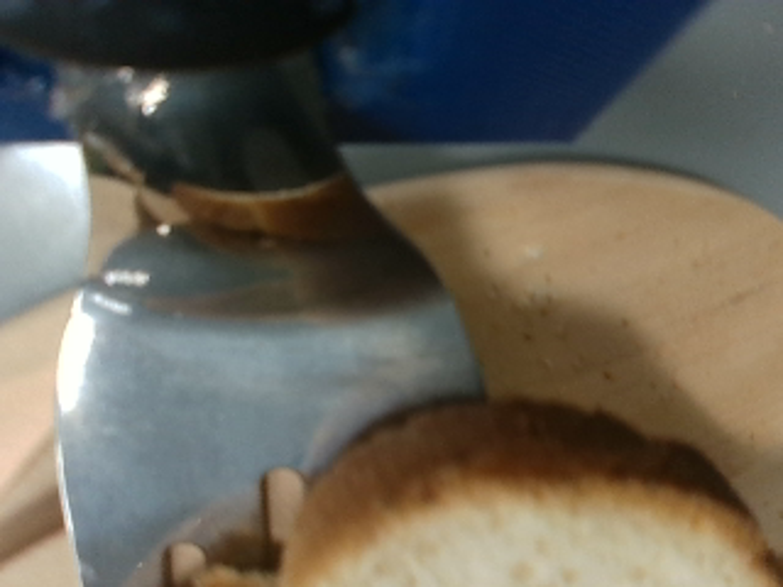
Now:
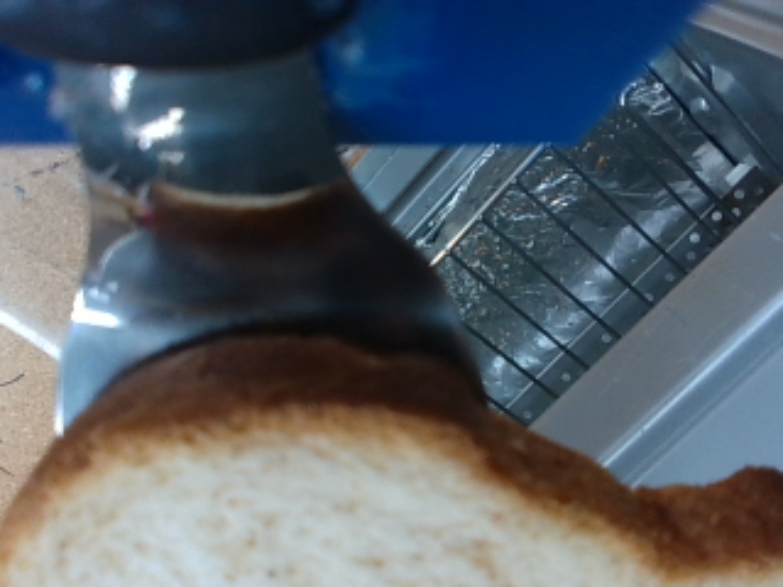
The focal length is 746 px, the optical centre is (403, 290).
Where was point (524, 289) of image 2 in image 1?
out of view
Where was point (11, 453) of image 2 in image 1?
out of view
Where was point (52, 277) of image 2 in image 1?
out of view
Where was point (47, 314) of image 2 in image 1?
out of view
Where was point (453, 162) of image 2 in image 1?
out of view
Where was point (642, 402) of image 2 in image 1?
out of view
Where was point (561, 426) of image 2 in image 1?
out of view
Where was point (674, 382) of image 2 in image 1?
out of view
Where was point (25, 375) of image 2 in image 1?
out of view
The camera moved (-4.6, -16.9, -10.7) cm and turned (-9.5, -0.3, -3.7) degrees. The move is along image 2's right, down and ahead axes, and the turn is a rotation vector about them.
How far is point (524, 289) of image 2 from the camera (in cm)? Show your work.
Same point in image 1: out of view, so can't triangulate
Estimated depth ≈ 34.9 cm
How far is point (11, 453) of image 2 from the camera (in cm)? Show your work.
Same point in image 1: out of view, so can't triangulate
Estimated depth ≈ 44.0 cm
